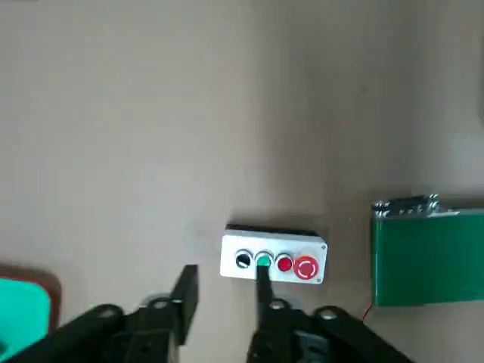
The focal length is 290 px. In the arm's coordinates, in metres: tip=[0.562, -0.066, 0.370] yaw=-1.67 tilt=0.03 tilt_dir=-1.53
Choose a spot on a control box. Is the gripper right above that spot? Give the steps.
Control box: at (293, 255)
Spot straight below the gripper: (237, 188)
Offset right in the picture ≈ 0.091 m
Offset up in the picture ≈ -0.102 m
Picture right, in the arm's axes = (cos(yaw), sin(yaw)) = (cos(-1.67), sin(-1.67)) = (-0.099, -0.995)
Picture up, in the arm's axes = (-sin(yaw), cos(yaw)) = (0.995, -0.099)
Move = offset right × picture right + offset up × picture up = 0.091 × (-0.099, -0.995) + (-0.102) × (0.995, -0.099) = (-0.110, -0.080) m
New position = tip + move = (0.562, -0.066) + (-0.110, -0.080) = (0.452, -0.146) m
Length of the move = √((-0.110)² + (-0.080)²) = 0.136 m
Lined up (within 0.02 m)? 0.136 ≥ 0.02, so no
